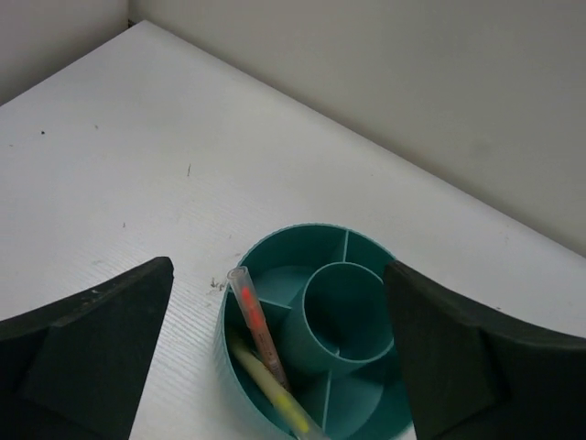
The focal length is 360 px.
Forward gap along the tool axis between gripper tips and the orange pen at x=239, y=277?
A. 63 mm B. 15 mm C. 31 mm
C. 31 mm
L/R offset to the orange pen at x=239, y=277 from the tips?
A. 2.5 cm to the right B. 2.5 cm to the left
B. 2.5 cm to the left
